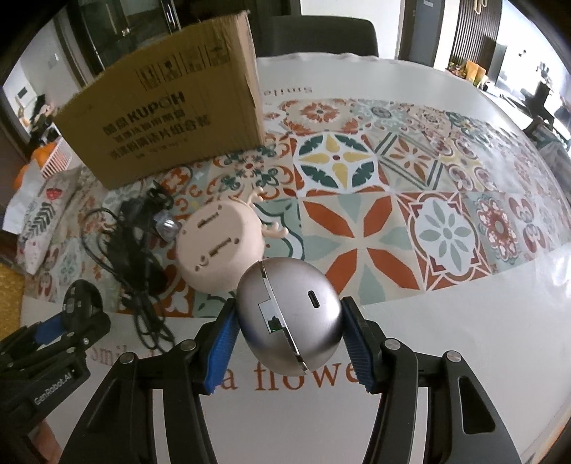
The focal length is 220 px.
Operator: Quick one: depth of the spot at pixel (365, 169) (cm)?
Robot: approximately 20.3 cm
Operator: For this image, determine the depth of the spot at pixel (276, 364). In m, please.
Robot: approximately 0.092 m
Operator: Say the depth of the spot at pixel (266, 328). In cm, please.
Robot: approximately 9.2 cm
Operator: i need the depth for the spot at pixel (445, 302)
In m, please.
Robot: approximately 0.141 m
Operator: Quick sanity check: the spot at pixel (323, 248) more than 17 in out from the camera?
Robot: no
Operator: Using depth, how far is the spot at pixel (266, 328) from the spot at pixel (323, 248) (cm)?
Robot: approximately 9.4 cm
